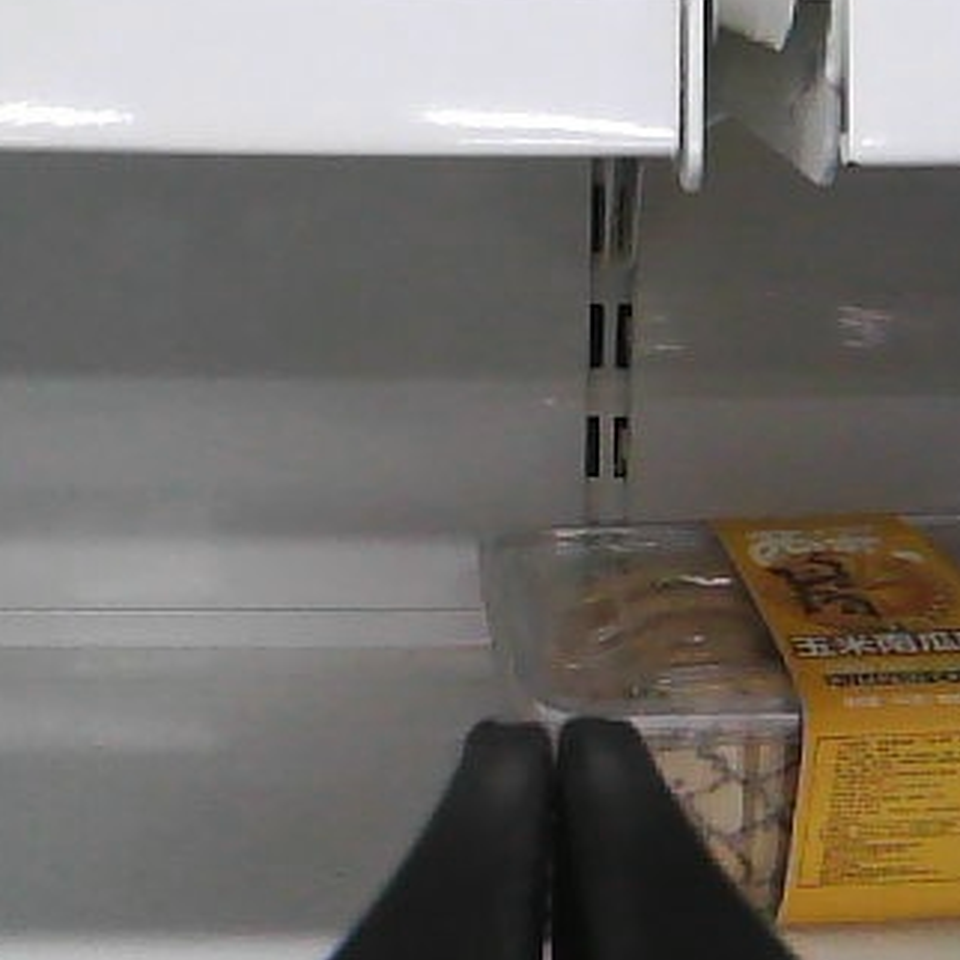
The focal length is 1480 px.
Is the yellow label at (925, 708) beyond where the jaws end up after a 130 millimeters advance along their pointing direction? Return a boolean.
True
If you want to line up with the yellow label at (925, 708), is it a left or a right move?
Right
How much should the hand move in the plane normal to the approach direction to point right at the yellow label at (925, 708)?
Right 111 millimeters / down 150 millimeters
